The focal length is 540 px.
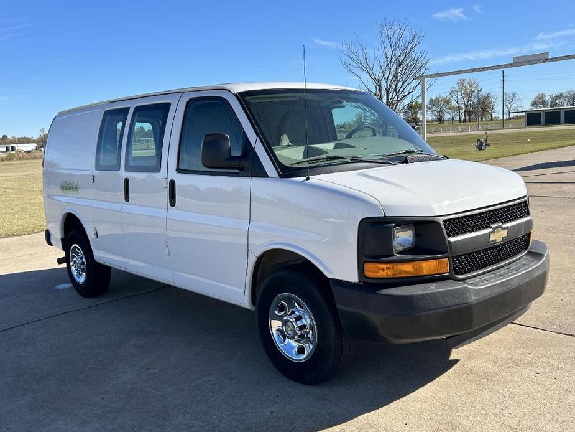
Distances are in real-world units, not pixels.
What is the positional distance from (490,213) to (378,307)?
42.5 inches

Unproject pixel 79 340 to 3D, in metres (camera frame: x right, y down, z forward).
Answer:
(-1.93, 1.15, 5.04)

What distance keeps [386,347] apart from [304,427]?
137cm

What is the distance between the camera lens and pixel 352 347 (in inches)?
145

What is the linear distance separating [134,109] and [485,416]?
13.4 ft

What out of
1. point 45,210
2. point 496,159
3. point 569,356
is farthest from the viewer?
point 496,159

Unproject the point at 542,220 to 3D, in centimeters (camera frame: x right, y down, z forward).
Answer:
(426, 8, 906)

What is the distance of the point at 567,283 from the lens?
565 centimetres

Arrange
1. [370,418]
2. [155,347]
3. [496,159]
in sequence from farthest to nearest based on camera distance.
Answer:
[496,159] → [155,347] → [370,418]

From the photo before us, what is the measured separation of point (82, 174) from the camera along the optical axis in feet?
19.9

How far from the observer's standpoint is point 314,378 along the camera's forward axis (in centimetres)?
374

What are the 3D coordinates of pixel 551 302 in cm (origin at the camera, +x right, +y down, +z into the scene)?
(251, 82, 516)

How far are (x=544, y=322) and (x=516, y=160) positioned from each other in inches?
726

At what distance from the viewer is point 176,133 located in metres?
4.70

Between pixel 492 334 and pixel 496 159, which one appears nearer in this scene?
pixel 492 334

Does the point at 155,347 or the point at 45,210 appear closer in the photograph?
the point at 155,347

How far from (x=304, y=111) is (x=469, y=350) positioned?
7.60ft

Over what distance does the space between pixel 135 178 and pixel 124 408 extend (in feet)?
7.32

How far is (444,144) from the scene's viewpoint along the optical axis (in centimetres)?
4591

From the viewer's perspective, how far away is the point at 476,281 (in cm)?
343

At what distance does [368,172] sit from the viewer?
3818 mm

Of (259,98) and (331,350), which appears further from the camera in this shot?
(259,98)

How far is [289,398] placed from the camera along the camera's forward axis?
367cm
